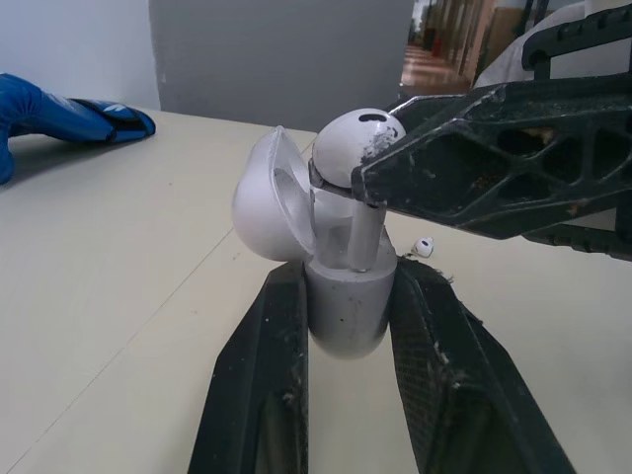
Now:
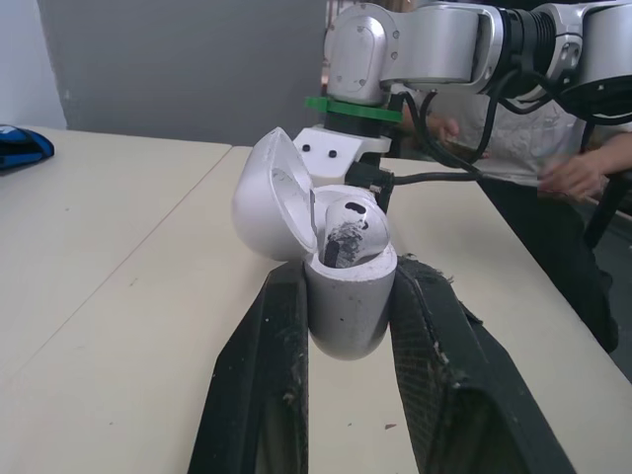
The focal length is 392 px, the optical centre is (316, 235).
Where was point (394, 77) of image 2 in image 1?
moved
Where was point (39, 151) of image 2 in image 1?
[143, 129]
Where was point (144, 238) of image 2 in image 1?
hidden
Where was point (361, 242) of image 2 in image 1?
moved
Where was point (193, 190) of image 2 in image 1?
hidden
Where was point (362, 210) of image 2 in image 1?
moved
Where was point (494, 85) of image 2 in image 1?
moved
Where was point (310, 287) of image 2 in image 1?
on the gripper
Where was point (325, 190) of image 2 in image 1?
moved
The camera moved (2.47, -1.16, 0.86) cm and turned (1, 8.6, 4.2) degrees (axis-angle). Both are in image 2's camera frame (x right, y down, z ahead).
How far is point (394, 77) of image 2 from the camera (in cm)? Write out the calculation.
In image 1: it moved, so can't triangulate
Estimated depth: about 26.9 cm
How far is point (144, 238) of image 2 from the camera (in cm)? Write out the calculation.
In image 1: hidden, so can't triangulate
Estimated depth: about 36.6 cm
